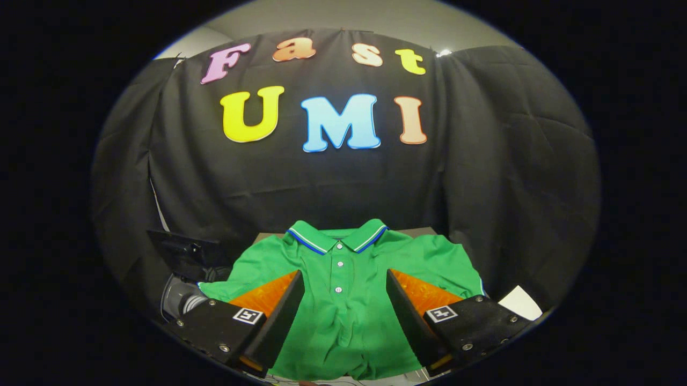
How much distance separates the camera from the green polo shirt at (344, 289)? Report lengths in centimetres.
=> About 19.6 cm
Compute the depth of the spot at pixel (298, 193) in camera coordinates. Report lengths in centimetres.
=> About 79.8 cm
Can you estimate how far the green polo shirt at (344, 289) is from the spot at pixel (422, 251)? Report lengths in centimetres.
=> About 13.7 cm
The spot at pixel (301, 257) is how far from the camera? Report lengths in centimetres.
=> About 24.9 cm
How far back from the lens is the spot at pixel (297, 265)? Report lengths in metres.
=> About 0.235 m
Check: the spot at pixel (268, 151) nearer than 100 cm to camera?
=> Yep
